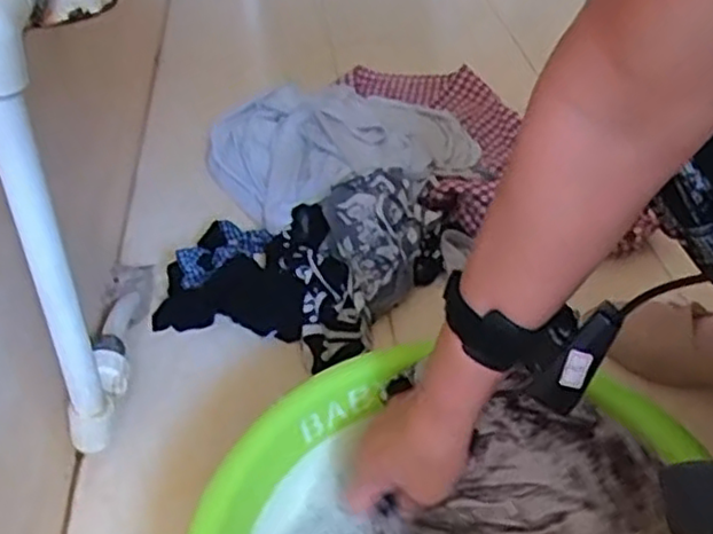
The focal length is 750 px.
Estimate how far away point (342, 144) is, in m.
0.958
